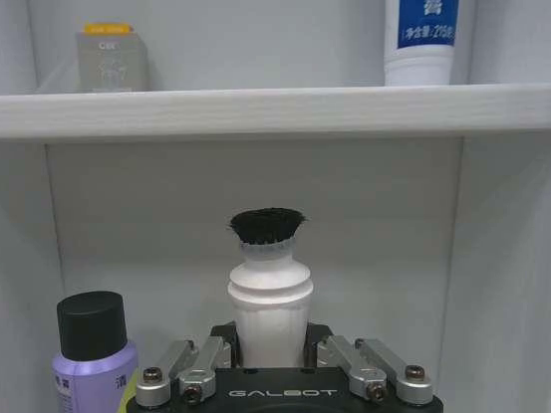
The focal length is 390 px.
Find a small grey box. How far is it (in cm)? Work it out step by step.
Pixel: (110, 61)
Edge pixels: (78, 57), (146, 57)
Size in pixels = 146 - 78 = 68 px
True size ~ 3.5 cm
Distance from the camera = focal length * true size / size in pixels = 390 * 3.5 / 68 = 20.1 cm
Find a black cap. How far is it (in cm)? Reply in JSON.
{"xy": [92, 326], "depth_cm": 20.2}
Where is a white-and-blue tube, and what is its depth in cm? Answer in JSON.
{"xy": [420, 41], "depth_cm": 18.8}
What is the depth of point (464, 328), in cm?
24.0
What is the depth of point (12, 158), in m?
0.216
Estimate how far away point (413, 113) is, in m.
0.156
